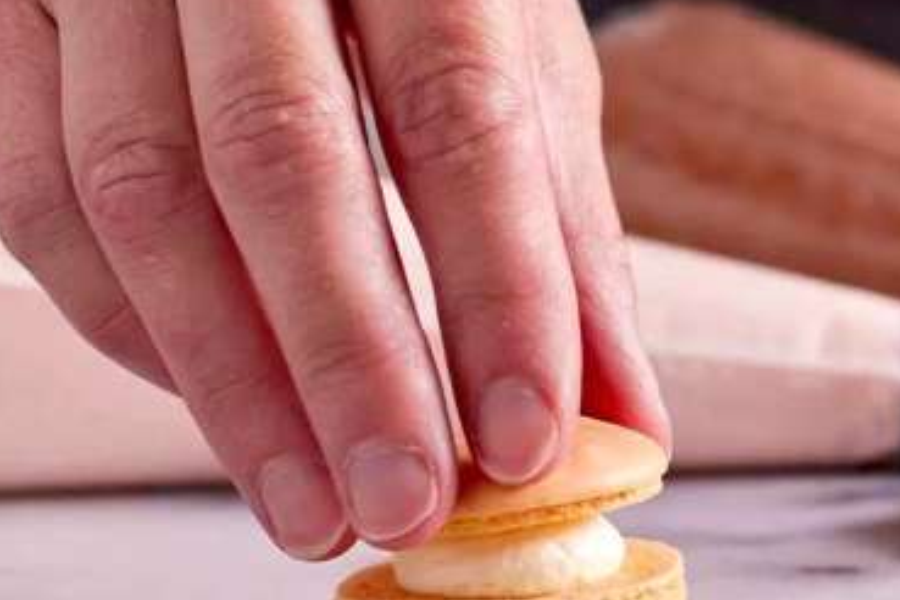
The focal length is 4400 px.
(1) Determine the length of the cream filling located at (x=513, y=562). (in centimeters) Just the number.
Solution: 2.9
(2) From the camera, how far is the assembled macaron located at (x=525, y=569)? (in centimeters) Just the number.
Solution: 55.2
(3) What's the camera depth reading for the cream filling located at (x=513, y=562)? (in centimeters) Just the number.
Solution: 55.2
(4) Calculate the distance from the cream filling located at (x=513, y=562) to the assembled macaron located at (x=525, y=569). (in centimeters) Just the number.
Solution: 0.2
